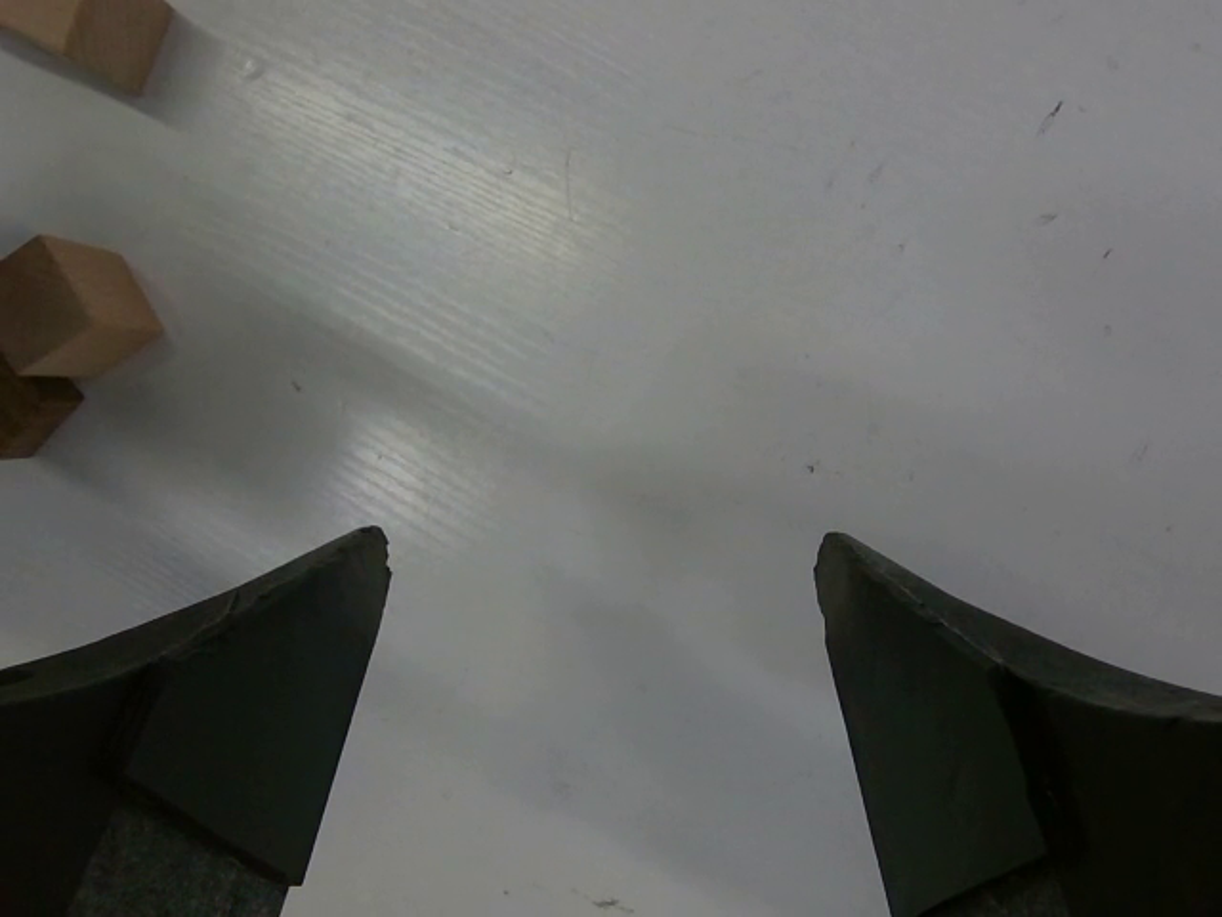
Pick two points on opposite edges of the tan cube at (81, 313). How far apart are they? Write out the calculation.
True span ≈ 4.0 cm
Opposite edges: (81, 245), (81, 377)
Span in pixels = 377 - 245 = 132 px
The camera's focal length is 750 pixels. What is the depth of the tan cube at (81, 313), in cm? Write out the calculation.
Depth = focal length * true span / span in pixels = 750 * 4.0 / 132 = 22.7 cm
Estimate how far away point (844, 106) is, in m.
0.218
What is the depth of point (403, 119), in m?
0.229
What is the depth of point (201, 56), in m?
0.232
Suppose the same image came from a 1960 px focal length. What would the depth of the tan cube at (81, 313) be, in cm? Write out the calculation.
Depth = focal length * true span / span in pixels = 1960 * 4.0 / 132 = 59.4 cm
